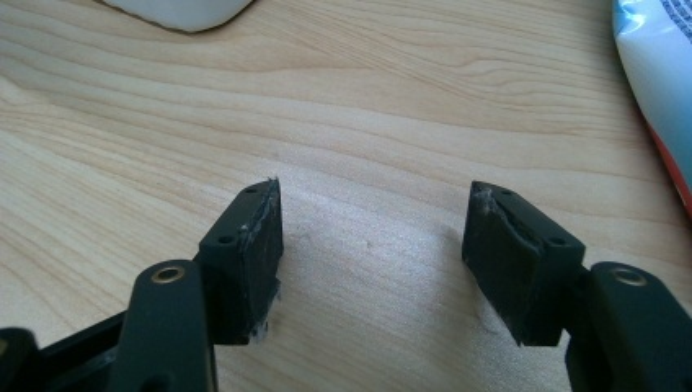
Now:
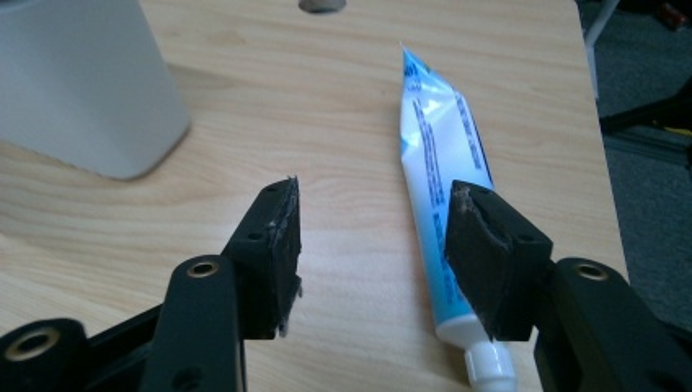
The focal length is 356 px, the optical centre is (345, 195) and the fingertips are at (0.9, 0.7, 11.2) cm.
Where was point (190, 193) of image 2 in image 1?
[283, 59]
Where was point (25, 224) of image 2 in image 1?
[47, 76]
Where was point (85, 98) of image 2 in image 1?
out of view
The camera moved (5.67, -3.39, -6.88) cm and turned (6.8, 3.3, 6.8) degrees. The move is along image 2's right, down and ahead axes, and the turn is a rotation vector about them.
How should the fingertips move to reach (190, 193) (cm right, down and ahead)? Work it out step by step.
Same point in image 1: (283, 59)
Lens distortion: small
Without the rotation = (283, 59) rotated by (-6.8, -3.3, -6.8) degrees = (251, 113)
Shift in y = 113 - 193 = -80 px
Pixels from centre = 113 - 195 = -82 px
Depth = (focal length * move down - pixels from centre * move ahead) / shift = (356 * (-3.39) - (-82) * (-6.88)) / (-80) = (-1206.84 - 564.16) / (-80) = -1771 / (-80) = 22.1 cm
Right of the camera = (x - centre x) * depth / focal length = (190 - 345) * 22.1 / 356 = -9.6 cm
Down from the camera = (y - centre y) * depth / focal length = (193 - 195) * 22.1 / 356 = -0.1 cm
Offset = (right, down, depth) - fingertips = (-9.6, -0.1, 22.1) - (0.9, 0.7, 11.2) = (-10.5, -0.8, 10.9) cm
Would closing now pinch that exact spot? no
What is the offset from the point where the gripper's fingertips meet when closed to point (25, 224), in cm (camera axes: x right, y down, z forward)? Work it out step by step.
Same point in image 1: (47, 76)
Lens distortion: small
Without the rotation = (47, 76) rotated by (-6.8, -3.3, -6.8) degrees = (9, 154)
Shift in y = 154 - 224 = -70 px
Pixels from centre = 154 - 195 = -41 px
Depth = (focal length * move down - pixels from centre * move ahead) / shift = (356 * (-3.39) - (-41) * (-6.88)) / (-70) = (-1206.84 - 282.08) / (-70) = -1488.92 / (-70) = 21.3 cm
Right of the camera ~ -19.4 cm
Down from the camera ~ 1.8 cm
Offset = (right, down, depth) - fingertips = (-19.4, 1.8, 21.3) - (0.9, 0.7, 11.2) = (-20.3, 1.1, 10.1) cm
Would closing now pinch that exact spot? no
